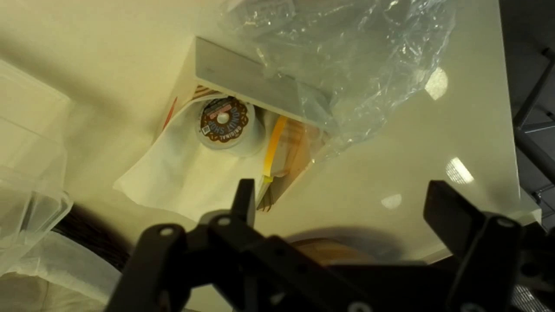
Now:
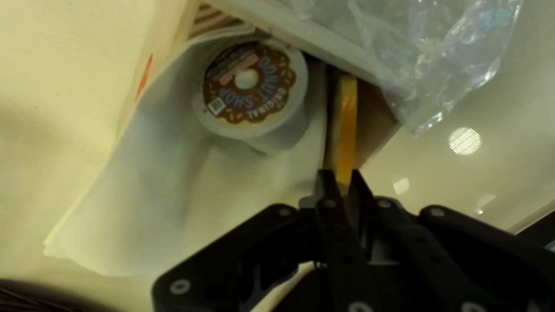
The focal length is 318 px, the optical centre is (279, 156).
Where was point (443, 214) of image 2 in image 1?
on the gripper
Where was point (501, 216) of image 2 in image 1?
hidden
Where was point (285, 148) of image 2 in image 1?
[259, 151]
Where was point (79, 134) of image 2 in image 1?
[139, 117]
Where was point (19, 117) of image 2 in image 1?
[108, 102]
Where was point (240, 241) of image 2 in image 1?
on the gripper
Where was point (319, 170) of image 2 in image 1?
moved
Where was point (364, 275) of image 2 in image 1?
on the gripper
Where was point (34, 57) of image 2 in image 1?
[127, 72]
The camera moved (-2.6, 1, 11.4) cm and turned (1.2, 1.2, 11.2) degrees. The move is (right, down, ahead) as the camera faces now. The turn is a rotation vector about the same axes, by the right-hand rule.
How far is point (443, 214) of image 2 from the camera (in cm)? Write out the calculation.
In image 1: it moves with the camera, so can't triangulate
Estimated depth ≈ 11.8 cm
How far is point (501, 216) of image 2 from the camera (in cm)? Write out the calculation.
In image 1: hidden, so can't triangulate
Estimated depth ≈ 49.3 cm
